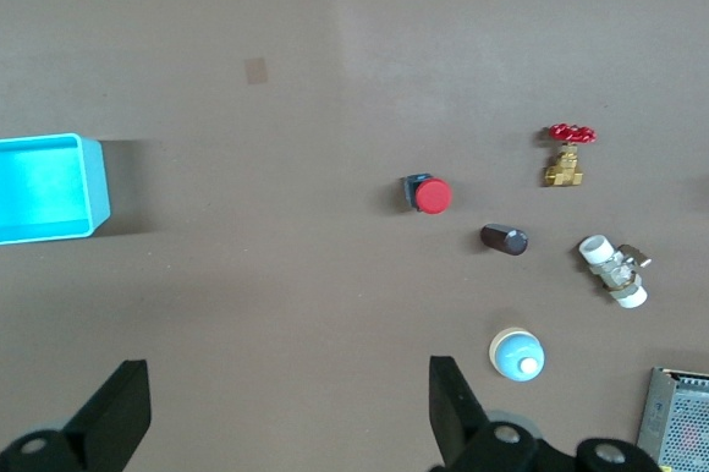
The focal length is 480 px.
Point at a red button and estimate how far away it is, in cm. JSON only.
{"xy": [433, 193], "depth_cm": 50.7}
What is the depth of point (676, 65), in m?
0.584
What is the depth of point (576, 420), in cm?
62.8
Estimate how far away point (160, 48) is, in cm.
54.4
